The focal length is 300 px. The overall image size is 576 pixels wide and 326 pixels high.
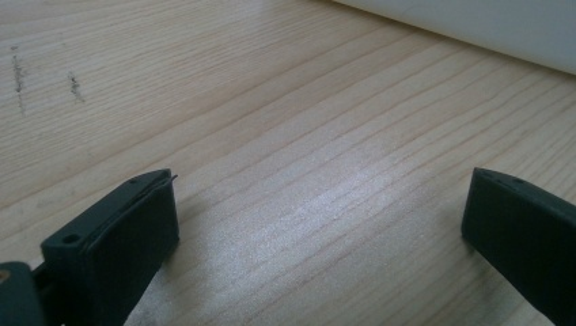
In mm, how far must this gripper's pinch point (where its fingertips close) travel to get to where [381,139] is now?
31

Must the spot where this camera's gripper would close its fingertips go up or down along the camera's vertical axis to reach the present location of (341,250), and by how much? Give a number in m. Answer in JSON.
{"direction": "down", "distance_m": 0.021}

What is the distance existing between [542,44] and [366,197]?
0.382 ft

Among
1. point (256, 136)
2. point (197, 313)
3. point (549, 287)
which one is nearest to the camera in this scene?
point (549, 287)

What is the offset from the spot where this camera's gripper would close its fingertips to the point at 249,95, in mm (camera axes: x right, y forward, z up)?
(-26, 9, 35)

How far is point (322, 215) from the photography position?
0.101 meters

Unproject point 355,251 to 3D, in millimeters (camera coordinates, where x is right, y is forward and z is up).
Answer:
(22, 96, -29)

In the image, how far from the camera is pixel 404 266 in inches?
3.70

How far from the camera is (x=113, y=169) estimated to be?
108 millimetres

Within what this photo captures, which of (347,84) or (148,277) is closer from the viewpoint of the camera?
(148,277)

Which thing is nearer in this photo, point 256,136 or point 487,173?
point 487,173

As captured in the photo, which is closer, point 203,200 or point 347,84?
point 203,200

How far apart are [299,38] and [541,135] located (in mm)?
108

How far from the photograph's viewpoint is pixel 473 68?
0.130m

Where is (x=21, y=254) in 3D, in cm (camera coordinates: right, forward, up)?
(-8.7, 9.5, -3.0)

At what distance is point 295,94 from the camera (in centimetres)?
12.3

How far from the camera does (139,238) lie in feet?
0.223

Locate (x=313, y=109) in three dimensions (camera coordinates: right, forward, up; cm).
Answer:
(1.0, 12.0, 2.2)

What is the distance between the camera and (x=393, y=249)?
9.6 cm

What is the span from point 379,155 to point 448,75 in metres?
0.053

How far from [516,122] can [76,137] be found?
17.5cm

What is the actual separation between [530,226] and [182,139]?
0.109 meters

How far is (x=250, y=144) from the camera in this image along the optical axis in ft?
0.370

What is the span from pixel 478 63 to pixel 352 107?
6.4cm

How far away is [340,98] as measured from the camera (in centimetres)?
12.2

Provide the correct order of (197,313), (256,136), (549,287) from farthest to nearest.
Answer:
(256,136) → (197,313) → (549,287)

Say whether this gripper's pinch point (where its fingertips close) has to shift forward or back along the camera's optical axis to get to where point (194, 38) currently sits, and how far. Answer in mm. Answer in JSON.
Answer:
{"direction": "forward", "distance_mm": 24}
